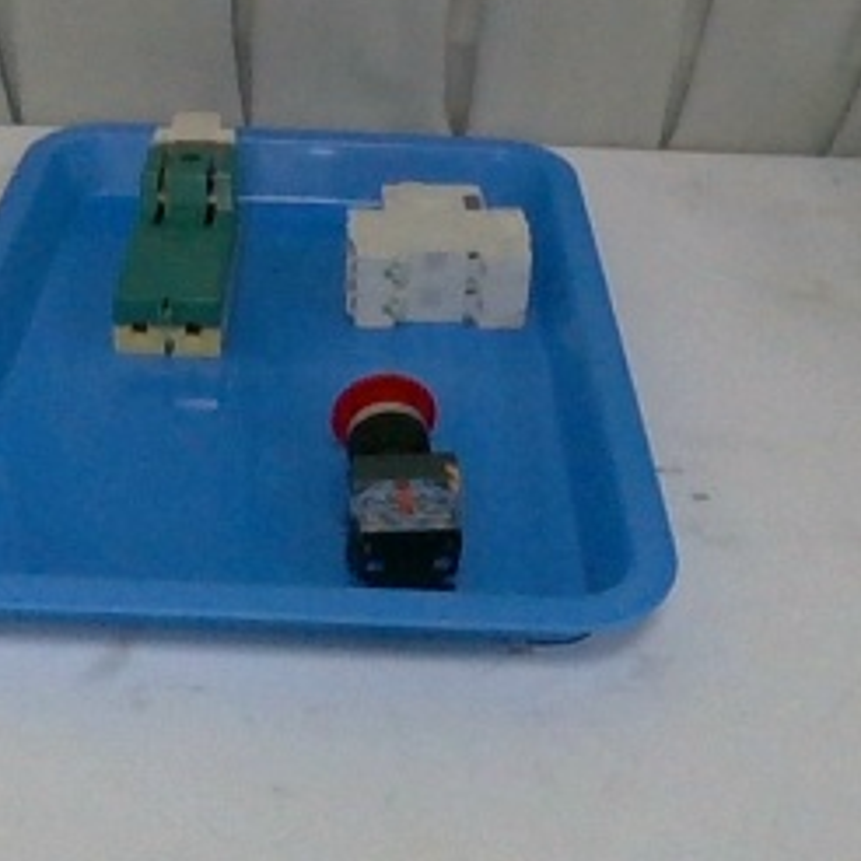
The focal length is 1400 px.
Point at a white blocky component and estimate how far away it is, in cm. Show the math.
Position in the image: (435, 253)
Edges: (348, 255), (530, 255)
Span in the image = 530 − 348 = 182 px
Actual span ≈ 7.7 cm
Depth = focal length × actual span ÷ span in the image = 1400 × 7.7 ÷ 182 = 59.2 cm
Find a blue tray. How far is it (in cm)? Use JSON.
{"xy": [54, 477], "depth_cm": 50.9}
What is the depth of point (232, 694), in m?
0.426
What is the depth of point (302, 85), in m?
0.707
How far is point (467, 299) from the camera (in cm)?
59.8
